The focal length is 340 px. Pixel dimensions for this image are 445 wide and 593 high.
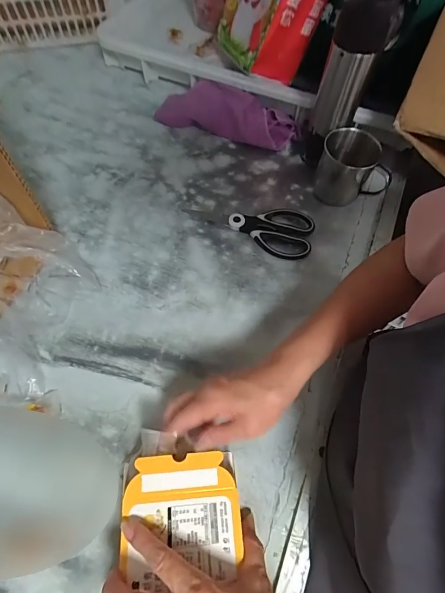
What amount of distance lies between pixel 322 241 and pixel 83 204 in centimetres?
37.1

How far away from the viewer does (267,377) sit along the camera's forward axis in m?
0.321

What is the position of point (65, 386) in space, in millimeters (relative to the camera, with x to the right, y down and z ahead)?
(-181, 104, 398)

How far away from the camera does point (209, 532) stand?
305 mm

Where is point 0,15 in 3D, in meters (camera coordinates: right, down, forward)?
(-0.453, -0.572, 0.700)

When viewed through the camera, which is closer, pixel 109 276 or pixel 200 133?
pixel 109 276

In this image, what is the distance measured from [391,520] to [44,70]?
3.136ft

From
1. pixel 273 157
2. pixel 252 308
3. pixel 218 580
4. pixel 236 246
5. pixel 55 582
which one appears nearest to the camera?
pixel 218 580

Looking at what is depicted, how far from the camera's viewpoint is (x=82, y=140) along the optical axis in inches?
24.17

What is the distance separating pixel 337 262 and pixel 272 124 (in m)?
0.293

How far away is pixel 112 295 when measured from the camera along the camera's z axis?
1.504 ft

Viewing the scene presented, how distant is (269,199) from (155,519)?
448mm

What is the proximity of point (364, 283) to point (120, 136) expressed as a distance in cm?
49.8

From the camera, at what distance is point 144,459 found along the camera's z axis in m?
0.328

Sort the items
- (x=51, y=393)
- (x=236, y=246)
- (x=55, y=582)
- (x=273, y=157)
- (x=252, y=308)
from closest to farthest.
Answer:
(x=55, y=582)
(x=51, y=393)
(x=252, y=308)
(x=236, y=246)
(x=273, y=157)

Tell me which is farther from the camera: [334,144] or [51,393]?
[334,144]

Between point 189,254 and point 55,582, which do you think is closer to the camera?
point 55,582

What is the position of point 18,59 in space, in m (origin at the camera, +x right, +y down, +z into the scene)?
(-0.446, -0.519, 0.751)

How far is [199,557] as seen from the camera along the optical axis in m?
0.295

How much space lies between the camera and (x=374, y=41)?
17.31 inches

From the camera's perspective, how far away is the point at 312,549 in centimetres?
32.8

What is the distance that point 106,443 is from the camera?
14.54 inches

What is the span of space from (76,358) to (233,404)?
21.2 cm
